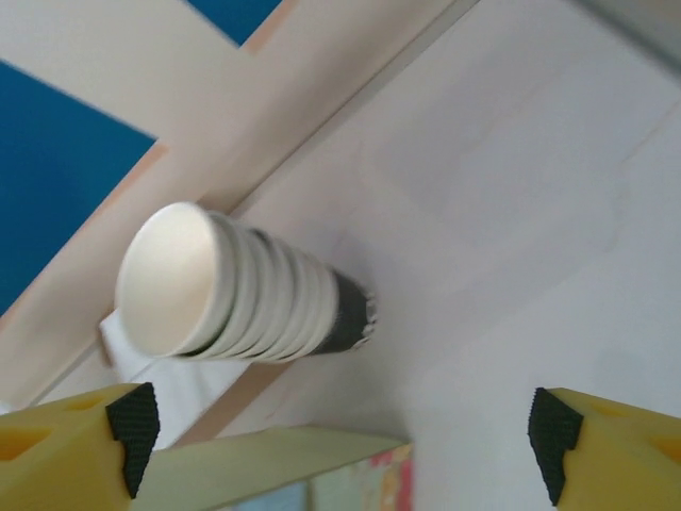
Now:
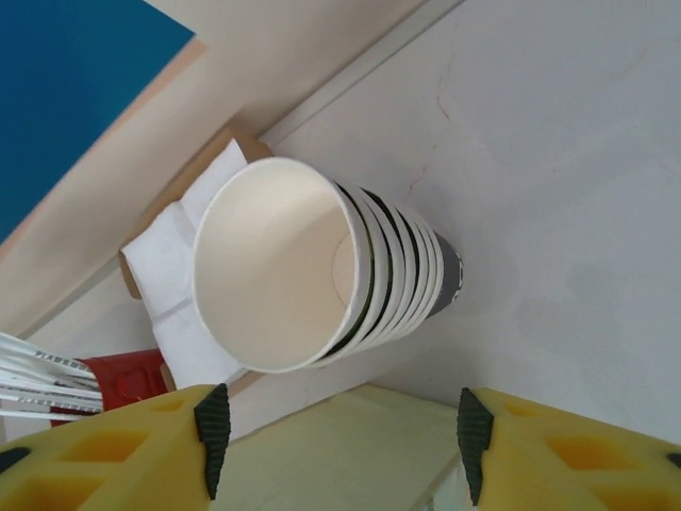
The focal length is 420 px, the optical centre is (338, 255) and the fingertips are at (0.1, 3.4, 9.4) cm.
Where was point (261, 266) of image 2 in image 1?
[179, 295]
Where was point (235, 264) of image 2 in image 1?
[156, 292]
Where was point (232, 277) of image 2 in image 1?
[152, 301]
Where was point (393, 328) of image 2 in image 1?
[277, 344]
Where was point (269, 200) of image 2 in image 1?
[179, 239]
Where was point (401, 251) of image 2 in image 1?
[274, 271]
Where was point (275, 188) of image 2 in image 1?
[181, 228]
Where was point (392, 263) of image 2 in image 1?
[261, 278]
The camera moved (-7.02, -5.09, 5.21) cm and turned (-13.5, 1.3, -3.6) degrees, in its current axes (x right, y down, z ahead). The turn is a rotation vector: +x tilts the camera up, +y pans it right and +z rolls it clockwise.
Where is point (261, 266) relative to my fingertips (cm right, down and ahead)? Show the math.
Match in image 1: (179, 295)
Lens distortion: small
Corrected for the turn = (179, 295) rotated by (13.5, -1.3, 3.6) degrees = (168, 185)
Parallax in x = 168 - 261 = -93 px
Pixels from centre = 168 - 338 = -170 px
Depth = (focal length * move right - pixels from centre * move ahead) / parallax = (420 * (-7.02) - (-170) * 5.21) / (-93) = (-2948.4 - (-885.7)) / (-93) = -2062.7 / (-93) = 22.2 cm
Right of the camera = (x - centre x) * depth / focal length = (261 - 338) * 22.2 / 420 = -4.1 cm
Down from the camera = (y - centre y) * depth / focal length = (266 - 255) * 22.2 / 420 = 0.6 cm
From the fingertips = (right, down, depth) - fingertips = (-4.1, 0.6, 22.2) - (0.1, 3.4, 9.4) = (-4.2, -2.8, 12.8) cm
Between the fingers? no
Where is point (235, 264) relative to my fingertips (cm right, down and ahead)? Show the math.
Match in image 1: (156, 292)
Lens distortion: small
Corrected for the turn = (156, 292) rotated by (13.5, -1.3, 3.6) degrees = (144, 180)
Parallax in x = 144 - 235 = -91 px
Pixels from centre = 144 - 338 = -194 px
Depth = (focal length * move right - pixels from centre * move ahead) / parallax = (420 * (-7.02) - (-194) * 5.21) / (-91) = (-2948.4 - (-1010.74)) / (-91) = -1937.66 / (-91) = 21.3 cm
Right of the camera = (x - centre x) * depth / focal length = (235 - 338) * 21.3 / 420 = -5.2 cm
Down from the camera = (y - centre y) * depth / focal length = (264 - 255) * 21.3 / 420 = 0.5 cm
From the fingertips = (right, down, depth) - fingertips = (-5.2, 0.5, 21.3) - (0.1, 3.4, 9.4) = (-5.3, -2.9, 11.9) cm
Between the fingers? no
